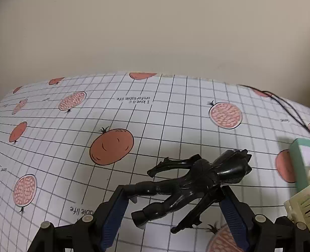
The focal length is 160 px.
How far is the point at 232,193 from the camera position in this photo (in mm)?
87

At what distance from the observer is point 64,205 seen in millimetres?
164

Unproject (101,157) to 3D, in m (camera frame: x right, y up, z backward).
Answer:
(-0.079, -0.043, -0.212)

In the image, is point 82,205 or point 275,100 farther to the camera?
point 275,100

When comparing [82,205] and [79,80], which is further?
[79,80]

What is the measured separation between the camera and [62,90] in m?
0.358

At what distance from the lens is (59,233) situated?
2.37 inches

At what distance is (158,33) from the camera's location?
1.117 feet

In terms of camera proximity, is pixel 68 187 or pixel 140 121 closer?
pixel 68 187

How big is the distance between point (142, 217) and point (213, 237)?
0.338 feet

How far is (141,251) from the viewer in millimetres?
126

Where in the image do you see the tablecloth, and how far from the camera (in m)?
(72, 156), 0.217 m

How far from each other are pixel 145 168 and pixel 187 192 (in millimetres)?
107

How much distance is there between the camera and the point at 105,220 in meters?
0.070

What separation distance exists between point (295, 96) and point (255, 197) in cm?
41.1

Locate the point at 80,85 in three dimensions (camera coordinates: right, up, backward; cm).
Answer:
(-19.2, 11.0, -35.9)

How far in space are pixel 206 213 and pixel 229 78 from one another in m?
0.365

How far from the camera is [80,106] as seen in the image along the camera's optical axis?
0.298 metres
